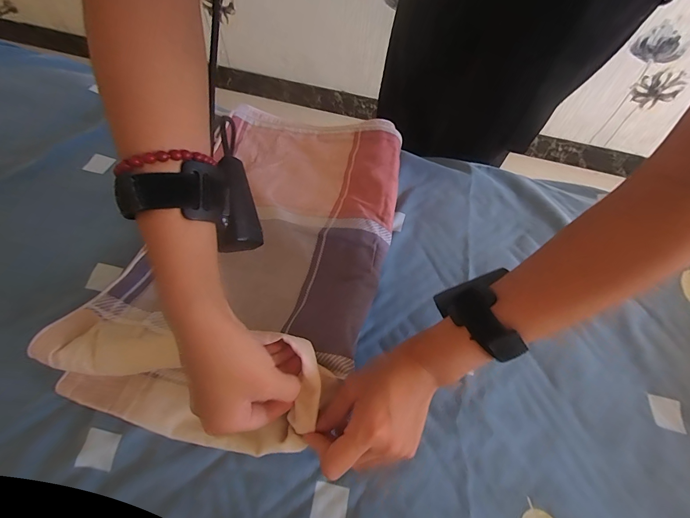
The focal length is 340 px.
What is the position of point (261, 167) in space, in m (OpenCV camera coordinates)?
(-0.113, -0.123, 0.458)

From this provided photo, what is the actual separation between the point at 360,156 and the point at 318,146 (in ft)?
0.218

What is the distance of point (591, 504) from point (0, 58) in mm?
978

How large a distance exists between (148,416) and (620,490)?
1.360 feet

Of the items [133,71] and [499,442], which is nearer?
[133,71]

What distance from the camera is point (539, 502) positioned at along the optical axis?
291 mm

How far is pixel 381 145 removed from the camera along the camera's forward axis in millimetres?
438

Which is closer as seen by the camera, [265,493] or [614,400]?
[265,493]

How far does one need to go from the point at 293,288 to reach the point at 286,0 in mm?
1026

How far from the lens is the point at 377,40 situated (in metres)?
1.132

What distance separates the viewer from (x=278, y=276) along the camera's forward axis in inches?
14.54

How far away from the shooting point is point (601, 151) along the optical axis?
1.230 m

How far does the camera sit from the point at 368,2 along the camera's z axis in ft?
3.454

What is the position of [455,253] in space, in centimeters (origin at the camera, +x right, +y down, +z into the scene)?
(13.5, -0.7, 41.5)

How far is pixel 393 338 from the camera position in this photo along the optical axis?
0.359 m

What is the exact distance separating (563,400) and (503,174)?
30.0 cm

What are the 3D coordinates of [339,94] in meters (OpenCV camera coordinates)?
(-0.019, -0.619, 1.280)

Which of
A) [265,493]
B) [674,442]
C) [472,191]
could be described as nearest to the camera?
[265,493]

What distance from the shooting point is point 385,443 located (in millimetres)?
232

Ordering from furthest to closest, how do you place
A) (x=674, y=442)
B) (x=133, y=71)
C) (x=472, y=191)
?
(x=472, y=191)
(x=674, y=442)
(x=133, y=71)

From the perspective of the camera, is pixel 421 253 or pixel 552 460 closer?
pixel 552 460

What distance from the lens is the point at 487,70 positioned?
43.9 centimetres

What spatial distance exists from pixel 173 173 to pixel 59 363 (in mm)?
193
